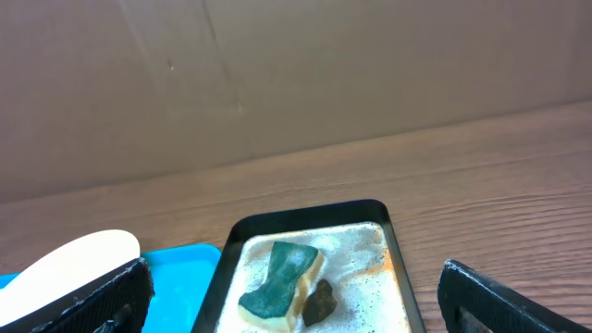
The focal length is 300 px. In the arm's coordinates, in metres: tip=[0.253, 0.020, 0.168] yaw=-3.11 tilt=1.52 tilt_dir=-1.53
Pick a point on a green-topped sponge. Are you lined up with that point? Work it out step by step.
Green-topped sponge: pixel (270, 305)
Spot straight below the gripper: below the picture
Gap right in the picture ≈ -0.056 m
Gap up in the picture ≈ 0.110 m
Picture right, in the arm's axes = (cos(yaw), sin(yaw)) = (cos(-3.11), sin(-3.11)) = (-1.000, -0.032)
Picture up, in the arm's axes = (-sin(yaw), cos(yaw)) = (0.032, -1.000)
Move = gap right × picture right + gap up × picture up = -0.056 × (-1.000, -0.032) + 0.110 × (0.032, -1.000) = (0.060, -0.108) m
Goal = tip + move = (0.253, 0.020) + (0.060, -0.108) = (0.313, -0.088) m
Length of the move = √(0.060² + (-0.108)²) = 0.124 m
Lined up (within 0.02 m)? 0.124 ≥ 0.02, so no
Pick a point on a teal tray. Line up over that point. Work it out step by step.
Teal tray: pixel (181, 265)
Spot straight below the gripper: below the picture
Gap right in the picture ≈ -0.191 m
Gap up in the picture ≈ 0.215 m
Picture right, in the arm's axes = (cos(yaw), sin(yaw)) = (cos(-3.11), sin(-3.11)) = (-1.000, -0.032)
Picture up, in the arm's axes = (-sin(yaw), cos(yaw)) = (0.032, -1.000)
Move = gap right × picture right + gap up × picture up = -0.191 × (-1.000, -0.032) + 0.215 × (0.032, -1.000) = (0.198, -0.209) m
Goal = tip + move = (0.253, 0.020) + (0.198, -0.209) = (0.451, -0.189) m
Length of the move = √(0.198² + (-0.209)²) = 0.288 m
Lined up before the move (within 0.02 m)? 0.288 ≥ 0.02, so no
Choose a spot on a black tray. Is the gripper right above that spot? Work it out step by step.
Black tray: pixel (352, 212)
Spot straight below the gripper: below the picture
Gap right in the picture ≈ 0.036 m
Gap up in the picture ≈ 0.230 m
Picture right, in the arm's axes = (cos(yaw), sin(yaw)) = (cos(-3.11), sin(-3.11)) = (-1.000, -0.032)
Picture up, in the arm's axes = (-sin(yaw), cos(yaw)) = (0.032, -1.000)
Move = gap right × picture right + gap up × picture up = 0.036 × (-1.000, -0.032) + 0.230 × (0.032, -1.000) = (-0.029, -0.231) m
Goal = tip + move = (0.253, 0.020) + (-0.029, -0.231) = (0.224, -0.211) m
Length of the move = √((-0.029)² + (-0.231)²) = 0.233 m
Lined up (within 0.02 m)? 0.233 ≥ 0.02, so no
